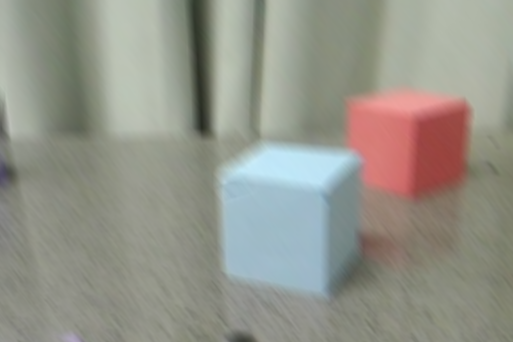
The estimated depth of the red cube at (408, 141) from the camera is 0.45 m.
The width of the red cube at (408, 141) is 0.08 m.
